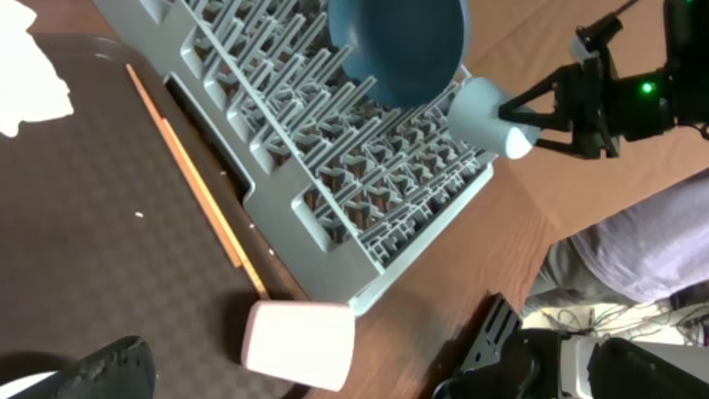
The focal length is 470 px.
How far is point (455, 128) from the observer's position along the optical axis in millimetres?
529

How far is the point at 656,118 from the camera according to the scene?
41.4 centimetres

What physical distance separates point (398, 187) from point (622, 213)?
71.6cm

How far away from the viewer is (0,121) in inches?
15.00

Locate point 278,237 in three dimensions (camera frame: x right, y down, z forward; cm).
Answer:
(-7.7, 3.9, 48.4)

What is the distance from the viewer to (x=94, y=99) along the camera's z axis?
17.50 inches

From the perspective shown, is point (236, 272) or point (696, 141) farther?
point (696, 141)

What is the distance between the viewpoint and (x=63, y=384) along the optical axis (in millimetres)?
72

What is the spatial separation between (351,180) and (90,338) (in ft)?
1.093

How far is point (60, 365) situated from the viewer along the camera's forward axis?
33.0 cm

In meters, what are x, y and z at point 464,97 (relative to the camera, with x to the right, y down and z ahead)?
(0.123, -0.114, 0.512)

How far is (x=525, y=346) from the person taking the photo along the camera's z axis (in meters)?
0.459

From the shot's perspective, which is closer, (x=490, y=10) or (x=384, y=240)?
(x=384, y=240)

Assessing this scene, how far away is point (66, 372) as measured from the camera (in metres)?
0.076

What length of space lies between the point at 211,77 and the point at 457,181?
0.429m

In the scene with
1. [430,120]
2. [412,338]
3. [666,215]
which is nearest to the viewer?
[412,338]

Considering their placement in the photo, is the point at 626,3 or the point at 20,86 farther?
the point at 626,3

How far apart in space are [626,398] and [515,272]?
0.741m

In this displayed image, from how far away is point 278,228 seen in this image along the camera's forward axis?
48.0 cm

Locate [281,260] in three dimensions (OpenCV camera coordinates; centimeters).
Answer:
(-7.6, 6.4, 49.5)

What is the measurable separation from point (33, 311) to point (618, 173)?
936 millimetres

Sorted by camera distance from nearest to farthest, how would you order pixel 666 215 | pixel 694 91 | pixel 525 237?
pixel 694 91 → pixel 525 237 → pixel 666 215

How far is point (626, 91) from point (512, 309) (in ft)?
1.255
